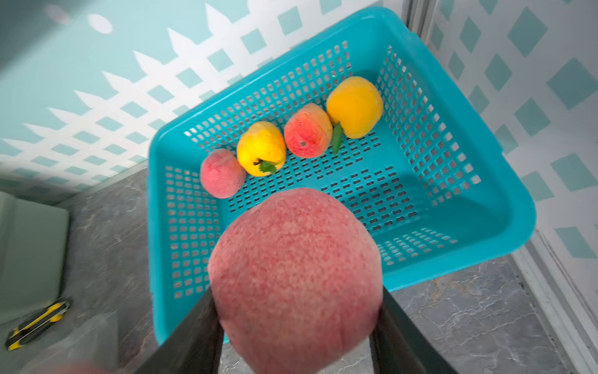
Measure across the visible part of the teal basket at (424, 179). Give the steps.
Physical size: about 36.5 cm
Edge pixels: (149, 225), (479, 117)
Apparent size = sqrt((479 - 149)^2 + (225 - 117)^2) = 347 px
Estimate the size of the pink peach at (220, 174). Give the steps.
Physical size: about 6.1 cm
Edge pixels: (205, 189), (237, 160)
Apparent size = sqrt((237 - 205)^2 + (189 - 160)^2) = 43 px
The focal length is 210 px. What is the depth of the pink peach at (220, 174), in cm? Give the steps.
Distance = focal length * physical size / apparent size = 210 * 6.1 / 43 = 29.8 cm
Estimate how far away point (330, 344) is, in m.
0.07
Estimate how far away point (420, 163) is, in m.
0.25
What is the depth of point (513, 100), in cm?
23.2
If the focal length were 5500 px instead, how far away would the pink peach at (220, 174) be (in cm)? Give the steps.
Distance = focal length * physical size / apparent size = 5500 * 6.1 / 43 = 780.2 cm
